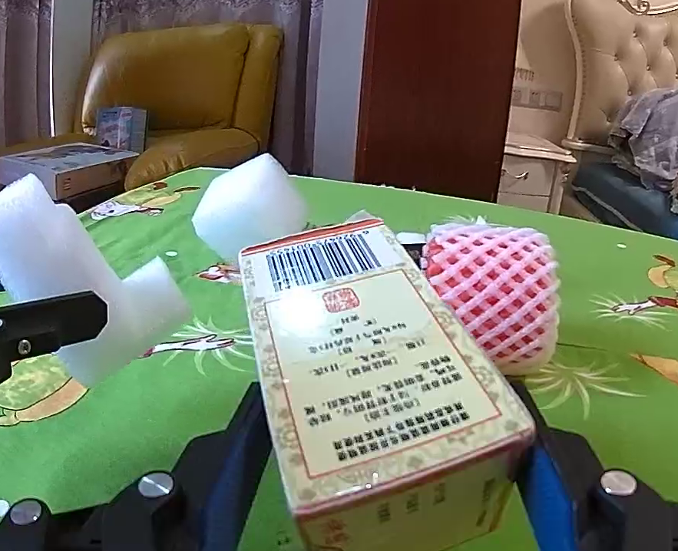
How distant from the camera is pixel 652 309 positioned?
32.1cm

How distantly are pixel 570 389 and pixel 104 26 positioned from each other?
2.281 m

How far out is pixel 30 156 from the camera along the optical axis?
1.152 metres

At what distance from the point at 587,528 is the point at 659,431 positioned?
19.3 centimetres

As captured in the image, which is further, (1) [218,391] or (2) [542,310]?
(1) [218,391]

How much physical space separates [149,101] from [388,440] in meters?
1.810

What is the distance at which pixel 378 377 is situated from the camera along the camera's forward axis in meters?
0.102

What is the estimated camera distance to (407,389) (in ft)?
0.321

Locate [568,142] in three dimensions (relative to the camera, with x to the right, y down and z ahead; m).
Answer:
(0.969, -0.576, 1.800)

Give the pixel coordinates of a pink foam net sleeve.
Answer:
(498, 301)

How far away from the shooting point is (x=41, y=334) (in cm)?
13.5

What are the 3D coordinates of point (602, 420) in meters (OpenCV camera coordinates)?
(0.137, 0.077, 0.213)

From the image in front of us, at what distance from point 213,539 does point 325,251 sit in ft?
0.306

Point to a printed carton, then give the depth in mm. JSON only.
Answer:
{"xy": [383, 385], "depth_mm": 100}

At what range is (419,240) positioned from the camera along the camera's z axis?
32.8 centimetres

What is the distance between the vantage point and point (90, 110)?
5.326 feet

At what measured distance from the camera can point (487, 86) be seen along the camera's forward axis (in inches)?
30.40

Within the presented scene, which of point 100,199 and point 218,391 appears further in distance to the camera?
point 100,199

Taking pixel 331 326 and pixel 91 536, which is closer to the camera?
pixel 91 536
